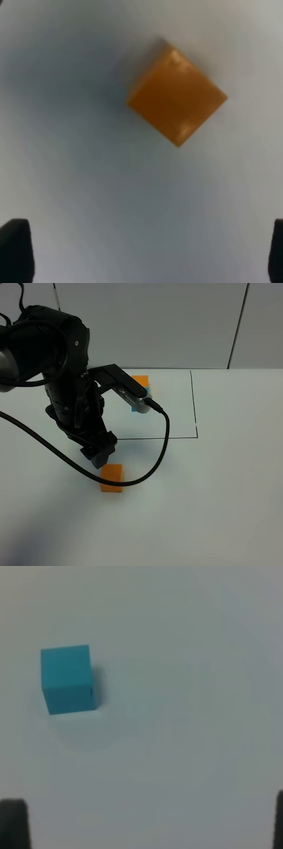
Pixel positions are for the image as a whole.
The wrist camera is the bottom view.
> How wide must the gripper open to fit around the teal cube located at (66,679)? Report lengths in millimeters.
Maybe 41 millimeters.
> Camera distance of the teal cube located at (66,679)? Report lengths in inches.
13.2 inches or so.
